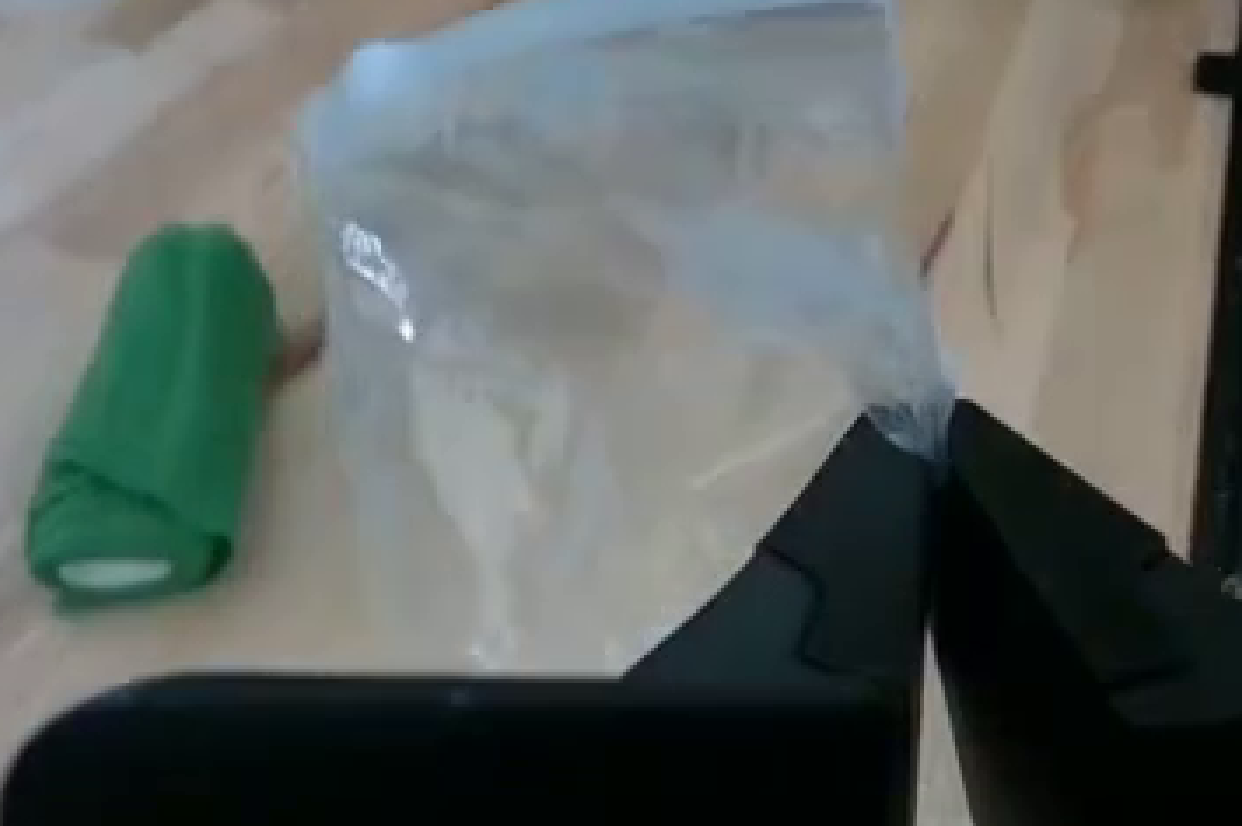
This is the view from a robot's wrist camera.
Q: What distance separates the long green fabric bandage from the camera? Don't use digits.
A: two hundred ninety-one millimetres
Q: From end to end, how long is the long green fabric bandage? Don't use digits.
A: one hundred ten millimetres
